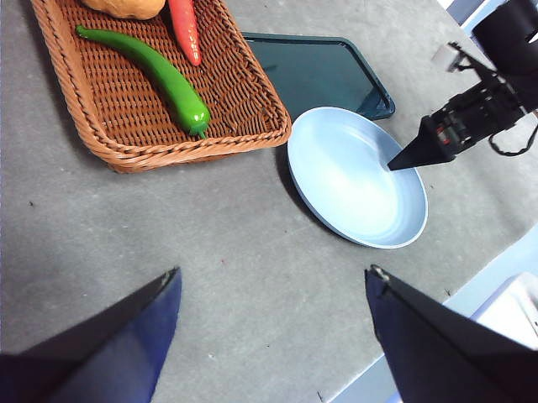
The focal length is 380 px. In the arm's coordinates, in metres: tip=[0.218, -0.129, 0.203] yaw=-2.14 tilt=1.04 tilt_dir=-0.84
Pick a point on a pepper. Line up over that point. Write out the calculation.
Pepper: at (150, 70)
Going straight down, the gripper lands at: (167, 384)
Error right in the picture: about -0.068 m
Error up in the picture: about 0.272 m
Picture right, in the arm's axes = (cos(yaw), sin(yaw)) = (cos(-2.14), sin(-2.14)) = (-0.539, -0.842)
Picture up, in the arm's axes = (-sin(yaw), cos(yaw)) = (0.842, -0.539)
Move = error right * picture right + error up * picture up = -0.068 * (-0.539, -0.842) + 0.272 * (0.842, -0.539) = (0.266, -0.089) m
New position = tip + move = (0.218, -0.129) + (0.266, -0.089) = (0.484, -0.218) m
Length of the move = sqrt(0.266^2 + (-0.089)^2) = 0.280 m
Lined up already (within 0.02 m)? 0.280 >= 0.02, so no
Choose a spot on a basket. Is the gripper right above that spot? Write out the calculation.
Basket: at (253, 101)
Going straight down, the gripper lands at: (167, 384)
Error right in the picture: about 0.037 m
Error up in the picture: about 0.266 m
Picture right, in the arm's axes = (cos(yaw), sin(yaw)) = (cos(-2.14), sin(-2.14)) = (-0.539, -0.842)
Picture up, in the arm's axes = (-sin(yaw), cos(yaw)) = (0.842, -0.539)
Move = error right * picture right + error up * picture up = 0.037 * (-0.539, -0.842) + 0.266 * (0.842, -0.539) = (0.204, -0.175) m
New position = tip + move = (0.218, -0.129) + (0.204, -0.175) = (0.422, -0.304) m
Length of the move = sqrt(0.204^2 + (-0.175)^2) = 0.269 m
Lined up (within 0.02 m)? 0.269 >= 0.02, so no
